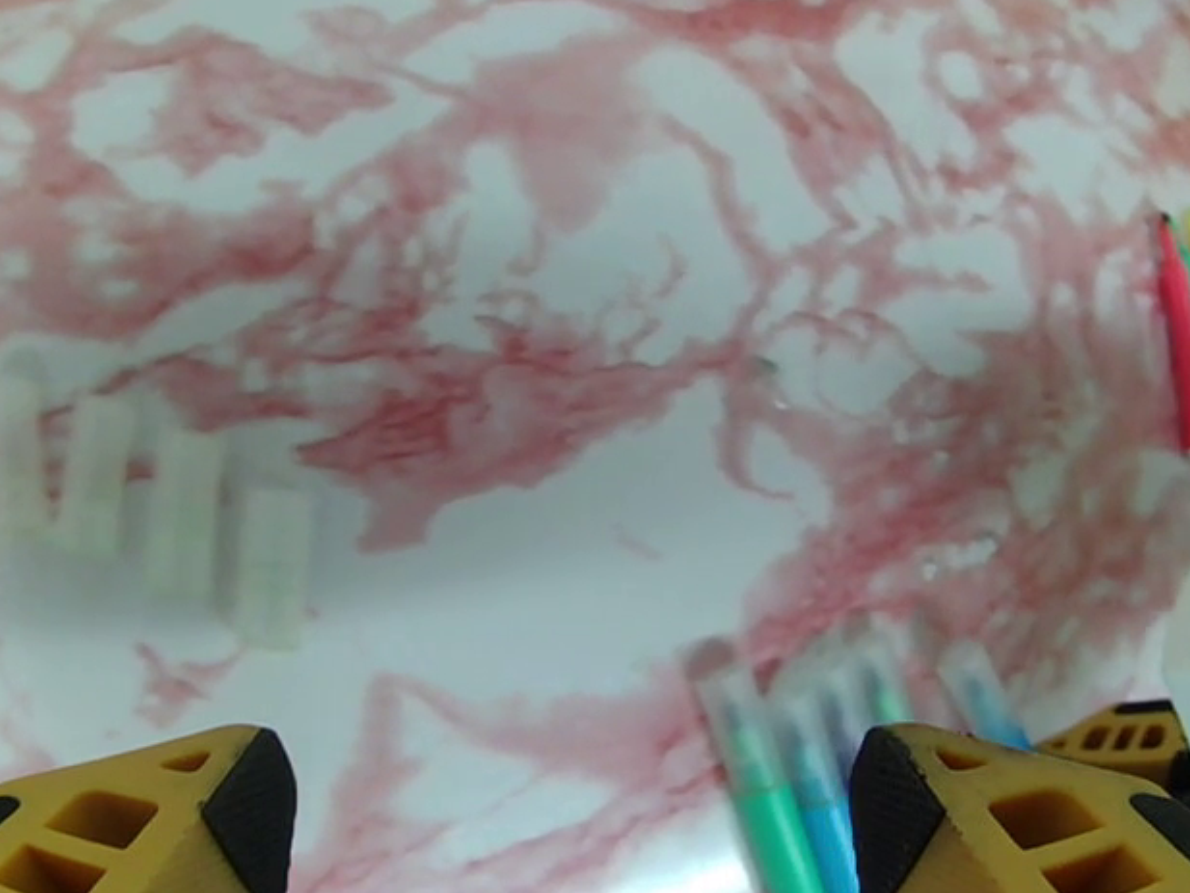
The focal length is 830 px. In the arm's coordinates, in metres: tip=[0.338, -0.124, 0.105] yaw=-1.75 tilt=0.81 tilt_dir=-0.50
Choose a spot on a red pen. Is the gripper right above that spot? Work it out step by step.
Red pen: pixel (1187, 350)
Where the gripper would land: (446, 689)
Offset right in the picture ≈ 0.349 m
Offset up in the picture ≈ 0.119 m
Picture right, in the arm's axes = (cos(yaw), sin(yaw)) = (cos(-1.75), sin(-1.75)) = (-0.178, -0.984)
Picture up, in the arm's axes = (-sin(yaw), cos(yaw)) = (0.984, -0.178)
Move = offset right × picture right + offset up × picture up = 0.349 × (-0.178, -0.984) + 0.119 × (0.984, -0.178) = (0.055, -0.365) m
Target = tip + move = (0.338, -0.124) + (0.055, -0.365) = (0.393, -0.489) m
Length of the move = √(0.055² + (-0.365)²) = 0.369 m
Lined up (within 0.02 m)? 0.369 ≥ 0.02, so no
